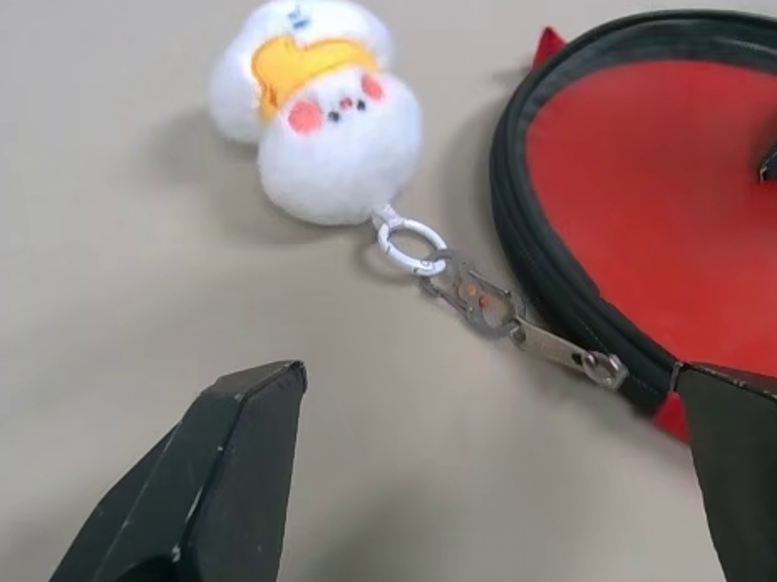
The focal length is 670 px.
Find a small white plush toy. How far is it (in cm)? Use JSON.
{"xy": [302, 89], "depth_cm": 16.6}
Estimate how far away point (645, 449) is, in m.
0.159
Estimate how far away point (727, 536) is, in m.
0.086
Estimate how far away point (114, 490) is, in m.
0.066
